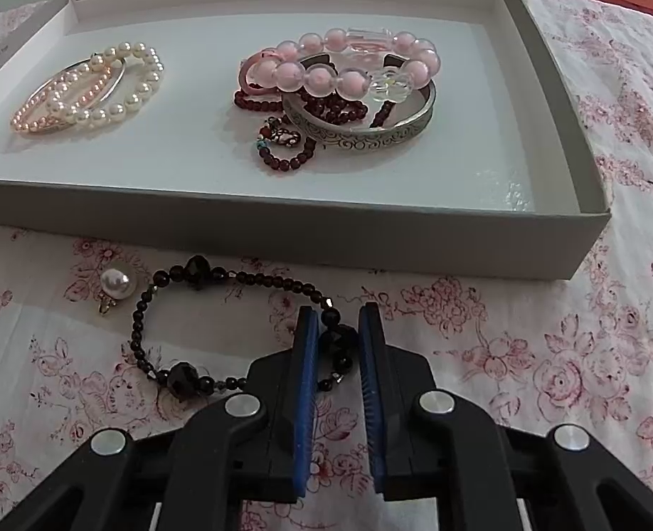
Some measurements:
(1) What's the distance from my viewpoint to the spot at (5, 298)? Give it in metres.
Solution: 0.142 metres
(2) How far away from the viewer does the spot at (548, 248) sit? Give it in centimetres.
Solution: 11.7 centimetres
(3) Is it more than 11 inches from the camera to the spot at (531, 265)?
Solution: No
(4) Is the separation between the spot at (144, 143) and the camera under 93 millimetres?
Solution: No
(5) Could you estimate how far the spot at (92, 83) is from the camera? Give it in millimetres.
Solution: 208 millimetres
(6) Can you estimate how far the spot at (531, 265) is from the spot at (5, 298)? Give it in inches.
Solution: 7.6 inches
